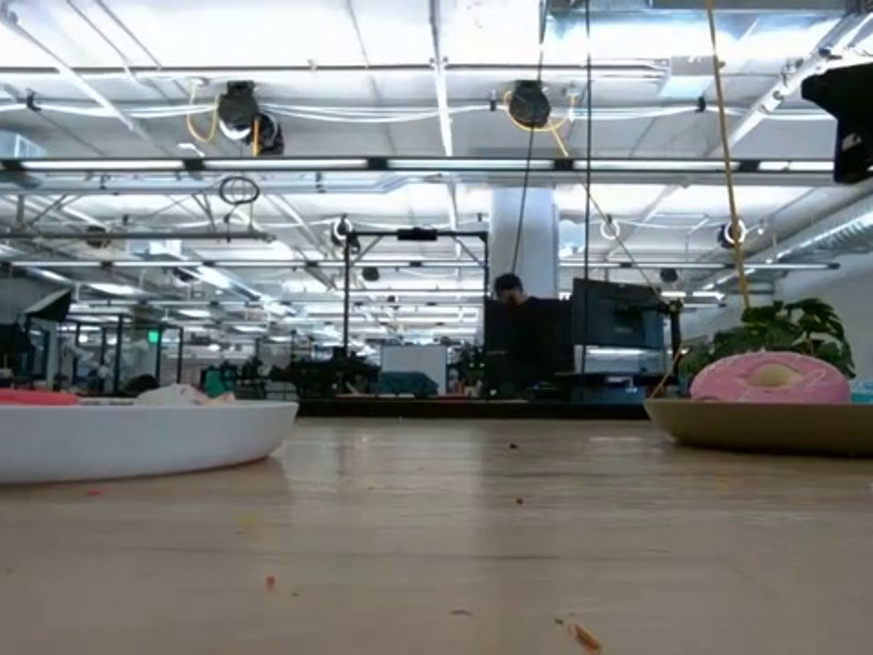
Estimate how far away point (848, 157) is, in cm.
43.5
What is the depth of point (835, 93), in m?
0.34
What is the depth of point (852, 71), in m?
0.34
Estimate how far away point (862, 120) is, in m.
0.35
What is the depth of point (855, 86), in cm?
33.9
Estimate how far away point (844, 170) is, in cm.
43.6
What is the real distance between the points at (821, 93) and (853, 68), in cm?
2.1
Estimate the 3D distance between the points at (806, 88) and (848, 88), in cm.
2.1
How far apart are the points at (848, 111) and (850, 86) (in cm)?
1.7
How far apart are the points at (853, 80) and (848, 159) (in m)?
0.12
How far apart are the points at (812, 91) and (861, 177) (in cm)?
10.1
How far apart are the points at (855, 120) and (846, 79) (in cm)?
2.7
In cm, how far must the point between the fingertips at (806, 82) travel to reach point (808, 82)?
0.4
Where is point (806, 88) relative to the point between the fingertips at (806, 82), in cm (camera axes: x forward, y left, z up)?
-0.2, 0.1, -0.4
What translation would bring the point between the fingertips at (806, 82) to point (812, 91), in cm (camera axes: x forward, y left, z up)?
-0.3, -0.1, -0.7
